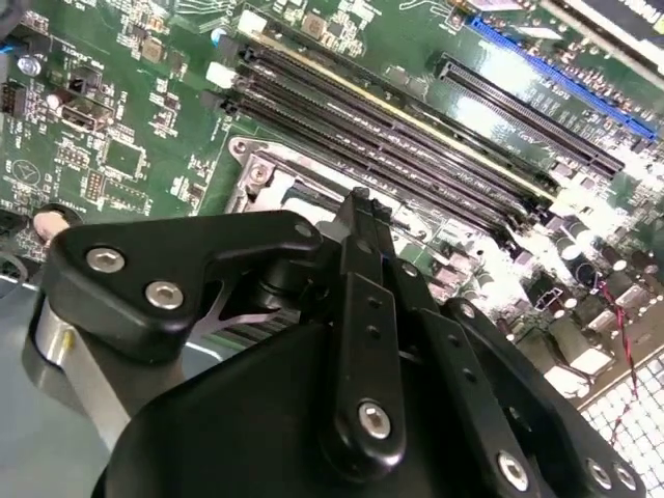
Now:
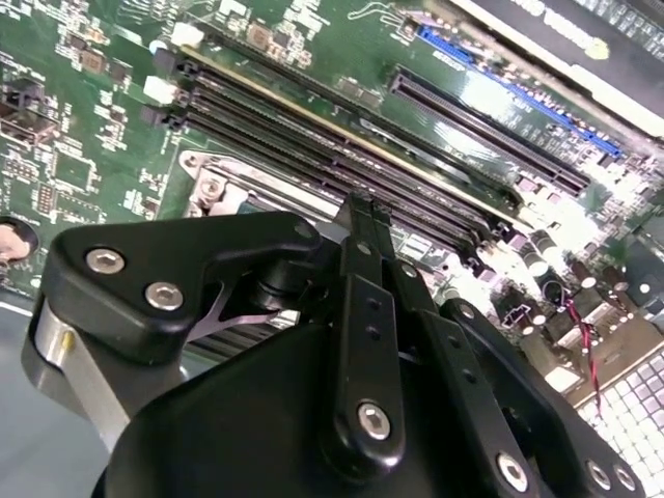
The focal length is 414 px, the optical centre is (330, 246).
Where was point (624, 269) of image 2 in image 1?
[651, 254]
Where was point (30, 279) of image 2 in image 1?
hidden
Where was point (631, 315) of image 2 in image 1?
[660, 297]
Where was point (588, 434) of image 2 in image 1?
on the gripper
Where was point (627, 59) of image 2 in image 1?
out of view
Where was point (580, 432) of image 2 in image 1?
on the gripper
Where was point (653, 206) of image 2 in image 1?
out of view
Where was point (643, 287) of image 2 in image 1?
out of view
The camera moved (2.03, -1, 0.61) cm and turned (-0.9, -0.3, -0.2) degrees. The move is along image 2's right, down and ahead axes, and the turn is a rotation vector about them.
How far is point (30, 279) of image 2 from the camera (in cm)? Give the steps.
In image 1: hidden, so can't triangulate
Depth ≈ 21.2 cm
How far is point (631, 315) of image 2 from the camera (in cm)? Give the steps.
In image 1: (660, 297)
Lens distortion: small
With the camera's turn undone = (660, 297) rotated by (0.9, 0.3, 0.2) degrees = (663, 292)
Shift in x = 663 − 631 = 32 px
Pixels from centre = 663 − 330 = 333 px
Depth = (focal length × move right − pixels from centre × move ahead) / shift = (414 × 2.03 − 333 × 0.61) / 32 = (840.42 − 203.13) / 32 = 637.29 / 32 = 19.9 cm
